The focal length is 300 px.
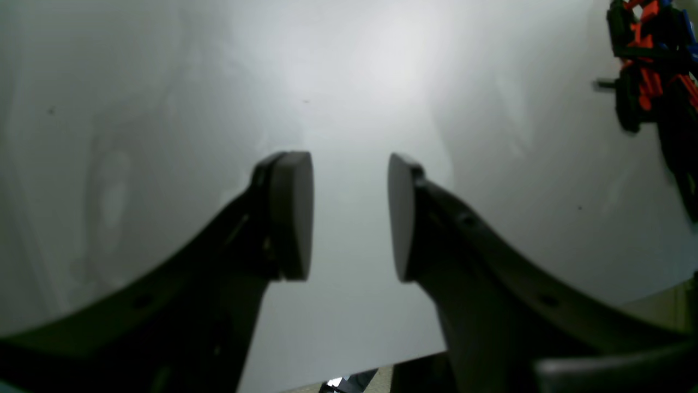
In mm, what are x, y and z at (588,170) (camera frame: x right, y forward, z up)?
(321, 399, 36)

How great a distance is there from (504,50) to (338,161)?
29.6cm

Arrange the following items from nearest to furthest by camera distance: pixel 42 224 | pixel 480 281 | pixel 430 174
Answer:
pixel 480 281 < pixel 42 224 < pixel 430 174

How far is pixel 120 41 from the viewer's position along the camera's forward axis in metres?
0.289

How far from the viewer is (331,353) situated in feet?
0.915

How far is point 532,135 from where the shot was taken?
0.394m

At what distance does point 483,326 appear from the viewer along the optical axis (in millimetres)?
64

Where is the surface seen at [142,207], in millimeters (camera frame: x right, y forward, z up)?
(-183, 262, -9)

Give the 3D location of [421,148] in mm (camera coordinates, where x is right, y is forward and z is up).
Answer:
(84, 351, 57)

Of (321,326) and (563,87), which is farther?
(563,87)

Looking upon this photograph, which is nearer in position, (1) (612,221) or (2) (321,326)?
(2) (321,326)

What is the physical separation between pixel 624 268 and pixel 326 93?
43.0cm

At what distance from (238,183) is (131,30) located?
7.40 inches

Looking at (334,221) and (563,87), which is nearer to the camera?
(334,221)

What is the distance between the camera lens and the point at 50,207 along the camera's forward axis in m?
0.244

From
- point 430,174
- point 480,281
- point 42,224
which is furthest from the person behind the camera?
point 430,174

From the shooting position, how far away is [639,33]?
1.401 ft

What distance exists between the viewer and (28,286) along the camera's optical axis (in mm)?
228

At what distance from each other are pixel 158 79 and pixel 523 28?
1.572 ft

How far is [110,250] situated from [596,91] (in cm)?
62.6

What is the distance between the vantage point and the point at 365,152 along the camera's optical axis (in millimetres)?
333

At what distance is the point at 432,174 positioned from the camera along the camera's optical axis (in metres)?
0.347

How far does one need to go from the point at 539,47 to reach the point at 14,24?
0.608 m
